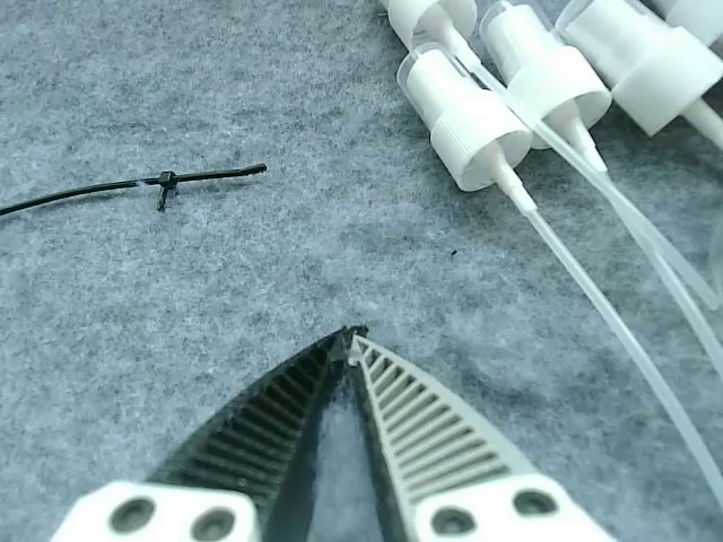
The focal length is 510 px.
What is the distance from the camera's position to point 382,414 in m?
0.102

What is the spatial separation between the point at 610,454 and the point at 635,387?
17mm

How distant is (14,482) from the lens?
0.155m

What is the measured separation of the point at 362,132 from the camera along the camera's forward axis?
0.165 m

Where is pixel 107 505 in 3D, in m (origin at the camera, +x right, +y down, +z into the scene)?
(-0.036, 0.034, 0.073)

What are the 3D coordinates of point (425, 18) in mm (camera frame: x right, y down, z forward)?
(19, -73, 149)

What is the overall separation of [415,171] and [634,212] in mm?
62

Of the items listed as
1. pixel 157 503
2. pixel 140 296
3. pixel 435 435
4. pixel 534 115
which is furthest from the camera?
pixel 140 296

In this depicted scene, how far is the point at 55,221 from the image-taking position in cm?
18.1

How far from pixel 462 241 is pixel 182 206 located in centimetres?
9.3

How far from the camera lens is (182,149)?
0.584 ft

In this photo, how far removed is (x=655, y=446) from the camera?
0.123 meters

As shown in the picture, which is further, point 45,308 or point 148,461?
point 45,308

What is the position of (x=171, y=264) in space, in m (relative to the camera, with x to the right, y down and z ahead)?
(-0.061, -0.002, 0.166)

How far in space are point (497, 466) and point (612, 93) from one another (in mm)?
106

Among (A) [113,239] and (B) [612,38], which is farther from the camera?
(A) [113,239]

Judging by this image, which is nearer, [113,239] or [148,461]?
[148,461]

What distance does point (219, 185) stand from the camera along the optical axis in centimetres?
17.0

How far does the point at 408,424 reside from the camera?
9.8 centimetres

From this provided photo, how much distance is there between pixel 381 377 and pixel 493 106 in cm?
7.7

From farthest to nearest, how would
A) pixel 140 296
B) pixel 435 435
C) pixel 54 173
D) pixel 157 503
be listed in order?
pixel 54 173
pixel 140 296
pixel 435 435
pixel 157 503

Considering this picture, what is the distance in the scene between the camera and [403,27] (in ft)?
0.512

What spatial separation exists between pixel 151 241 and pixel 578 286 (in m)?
0.133
